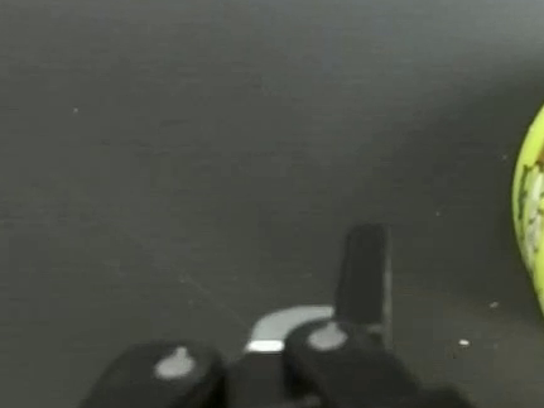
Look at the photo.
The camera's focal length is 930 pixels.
Q: Camera-to-pixel 270,105 range in millimeters?
A: 237
Q: How far away does pixel 357,217 sit from the point where this was shot in millimeters?
A: 240
Q: whats closer to the camera pixel 366,344 or pixel 61,390
A: pixel 366,344
Q: Along the viewing direction, how far away is pixel 328,6 in millimeters?
A: 229
Q: So how far is pixel 453,145 from pixel 270,105 in millimeters?
A: 48
Q: What is the distance between the camera and pixel 453,145 in millimeters?
A: 232
Q: What's the distance to pixel 348,164 from the camera position in millimeters?
A: 237
